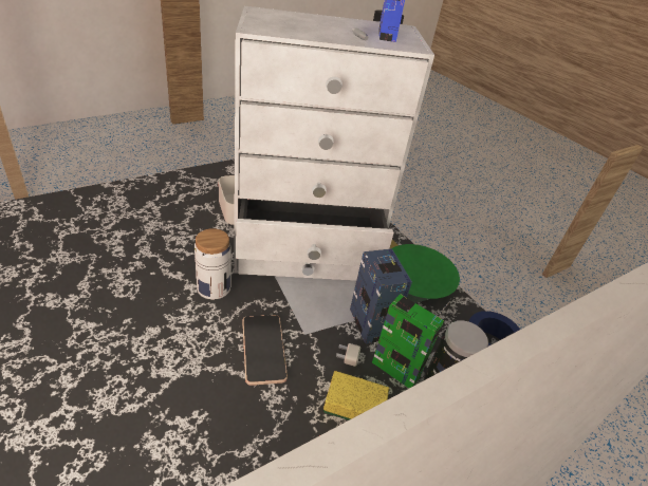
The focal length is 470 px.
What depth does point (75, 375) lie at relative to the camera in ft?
2.699

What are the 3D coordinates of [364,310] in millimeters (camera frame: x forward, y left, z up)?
(940, -80, -133)

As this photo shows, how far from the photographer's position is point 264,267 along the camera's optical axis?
103.9 centimetres

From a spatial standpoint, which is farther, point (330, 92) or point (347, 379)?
point (347, 379)

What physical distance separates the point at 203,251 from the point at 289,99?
33.3 centimetres

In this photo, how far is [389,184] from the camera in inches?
35.90

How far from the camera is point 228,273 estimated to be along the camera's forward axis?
3.185ft

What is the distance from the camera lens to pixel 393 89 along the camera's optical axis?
31.03 inches

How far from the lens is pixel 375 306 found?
0.883 m

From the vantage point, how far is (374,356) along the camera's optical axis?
90.7 centimetres

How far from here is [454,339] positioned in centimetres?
79.5

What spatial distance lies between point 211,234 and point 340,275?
12.00 inches

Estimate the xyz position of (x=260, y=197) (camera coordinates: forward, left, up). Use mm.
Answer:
(917, 124, 90)

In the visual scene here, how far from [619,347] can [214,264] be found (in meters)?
0.682

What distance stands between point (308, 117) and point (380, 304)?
1.196 feet

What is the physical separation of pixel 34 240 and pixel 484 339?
0.976m

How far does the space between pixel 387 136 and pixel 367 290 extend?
0.958ft

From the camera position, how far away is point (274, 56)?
74.4 centimetres

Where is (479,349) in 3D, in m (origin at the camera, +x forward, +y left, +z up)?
(0.787, -0.258, -0.176)
